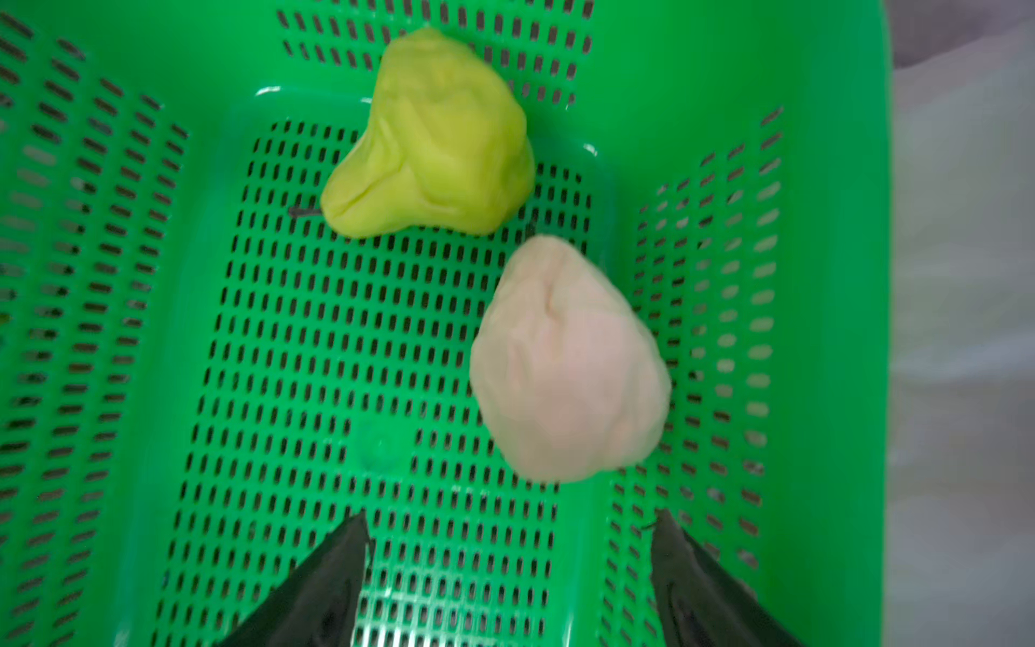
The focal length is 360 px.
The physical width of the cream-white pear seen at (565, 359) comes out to 6 cm.
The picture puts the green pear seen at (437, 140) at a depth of 13 cm.
